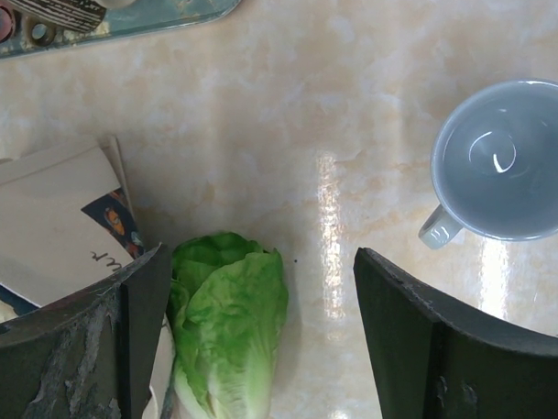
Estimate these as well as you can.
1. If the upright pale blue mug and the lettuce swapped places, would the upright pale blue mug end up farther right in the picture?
no
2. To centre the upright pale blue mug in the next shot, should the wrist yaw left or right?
right
